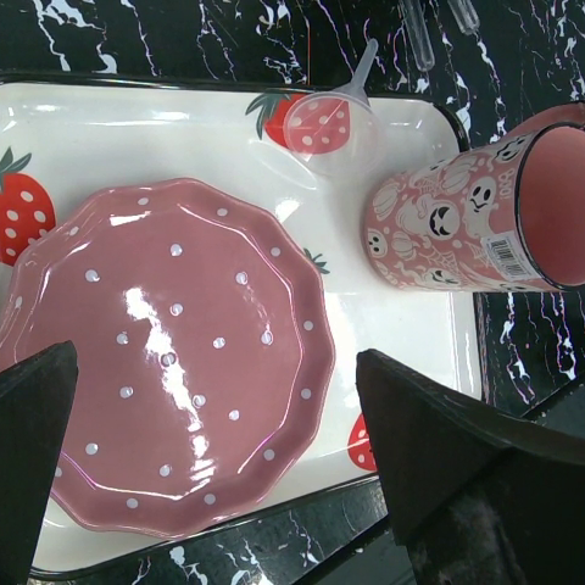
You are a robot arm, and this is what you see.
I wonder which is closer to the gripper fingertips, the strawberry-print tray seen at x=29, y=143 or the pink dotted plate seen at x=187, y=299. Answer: The pink dotted plate
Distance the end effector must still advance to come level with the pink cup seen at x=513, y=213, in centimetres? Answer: About 9.6 cm
